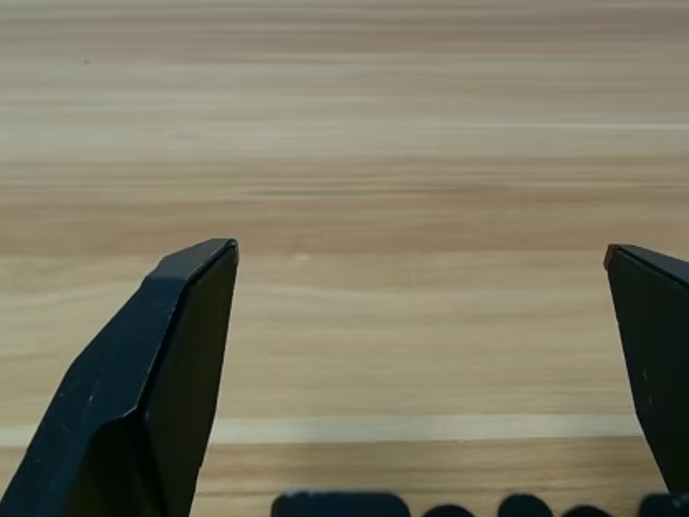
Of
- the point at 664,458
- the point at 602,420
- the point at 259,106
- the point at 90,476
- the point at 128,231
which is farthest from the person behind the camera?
the point at 259,106

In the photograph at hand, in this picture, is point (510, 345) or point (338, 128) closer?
point (510, 345)

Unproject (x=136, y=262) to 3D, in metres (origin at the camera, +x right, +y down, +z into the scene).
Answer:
(-0.077, 0.001, 0.244)

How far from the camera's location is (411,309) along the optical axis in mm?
224

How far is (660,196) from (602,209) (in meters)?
0.027

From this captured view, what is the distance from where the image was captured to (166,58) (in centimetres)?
36.2

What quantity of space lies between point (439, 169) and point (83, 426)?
0.219 meters

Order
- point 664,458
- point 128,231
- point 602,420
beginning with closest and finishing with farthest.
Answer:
point 664,458, point 602,420, point 128,231

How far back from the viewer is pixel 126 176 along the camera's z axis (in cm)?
28.5

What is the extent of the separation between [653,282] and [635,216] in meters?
0.157

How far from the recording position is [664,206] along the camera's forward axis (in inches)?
10.14

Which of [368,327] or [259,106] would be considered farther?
[259,106]

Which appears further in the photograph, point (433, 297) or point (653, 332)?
point (433, 297)

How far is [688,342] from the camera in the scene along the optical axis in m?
0.099

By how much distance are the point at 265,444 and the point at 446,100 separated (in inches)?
7.76

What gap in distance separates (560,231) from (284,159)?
0.121 metres

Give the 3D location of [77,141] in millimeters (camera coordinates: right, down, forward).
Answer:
(-125, -55, 308)

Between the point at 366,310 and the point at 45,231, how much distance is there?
13.5cm

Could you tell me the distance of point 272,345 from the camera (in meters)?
0.215

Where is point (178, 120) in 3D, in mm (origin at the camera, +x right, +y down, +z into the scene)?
(-80, -67, 316)

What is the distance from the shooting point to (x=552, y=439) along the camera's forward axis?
0.624 ft

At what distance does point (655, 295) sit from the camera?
110 millimetres

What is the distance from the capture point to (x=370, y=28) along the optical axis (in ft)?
1.236
